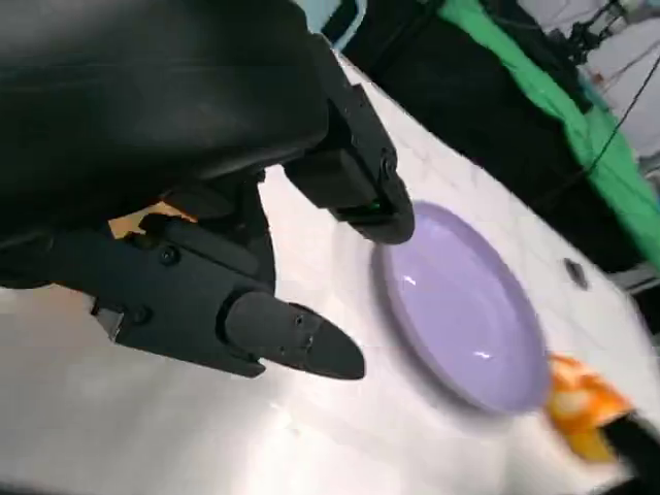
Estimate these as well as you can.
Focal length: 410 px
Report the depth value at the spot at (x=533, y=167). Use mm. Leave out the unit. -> 808
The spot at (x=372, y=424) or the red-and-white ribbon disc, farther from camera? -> can't see any red-and-white ribbon disc
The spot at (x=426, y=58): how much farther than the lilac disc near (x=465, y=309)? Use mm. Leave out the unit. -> 359
